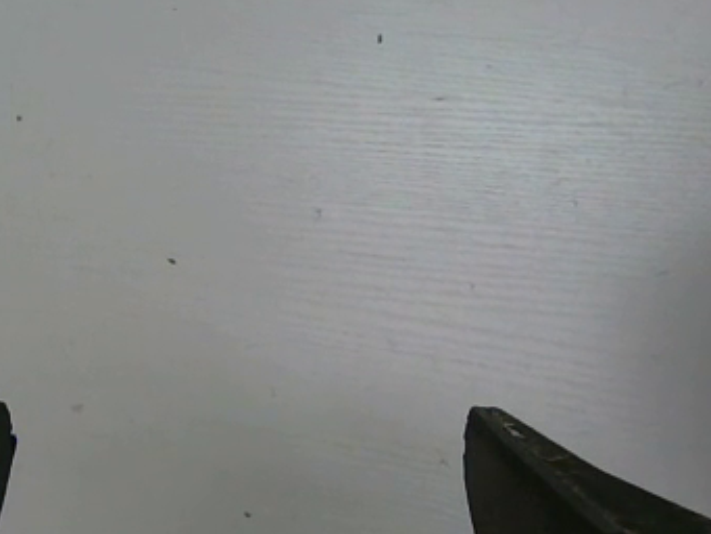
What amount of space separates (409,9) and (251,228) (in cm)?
12.3

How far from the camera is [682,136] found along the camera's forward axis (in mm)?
376

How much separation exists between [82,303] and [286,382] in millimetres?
104

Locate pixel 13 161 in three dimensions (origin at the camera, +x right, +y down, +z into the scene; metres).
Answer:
(-0.165, -0.051, 0.385)

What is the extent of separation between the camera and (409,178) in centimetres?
37.7

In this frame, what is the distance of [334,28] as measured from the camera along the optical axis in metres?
0.387

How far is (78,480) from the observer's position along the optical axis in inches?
14.34

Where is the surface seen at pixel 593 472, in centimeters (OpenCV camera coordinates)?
(3.2, 2.8, 11.2)

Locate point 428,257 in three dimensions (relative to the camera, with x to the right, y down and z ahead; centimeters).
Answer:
(3.2, -0.4, 37.3)

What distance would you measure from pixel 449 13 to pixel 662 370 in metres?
0.183

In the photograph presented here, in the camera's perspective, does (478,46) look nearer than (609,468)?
No

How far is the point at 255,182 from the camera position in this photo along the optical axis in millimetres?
379

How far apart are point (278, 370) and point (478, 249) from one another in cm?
10.4

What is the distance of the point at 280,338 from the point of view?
37.0cm

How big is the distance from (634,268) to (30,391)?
11.00 inches

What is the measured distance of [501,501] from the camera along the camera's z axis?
0.128 metres

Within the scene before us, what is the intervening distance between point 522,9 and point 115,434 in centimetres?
26.7

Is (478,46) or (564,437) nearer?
(564,437)

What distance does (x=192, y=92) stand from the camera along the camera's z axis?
38.6cm

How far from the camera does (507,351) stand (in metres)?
0.366
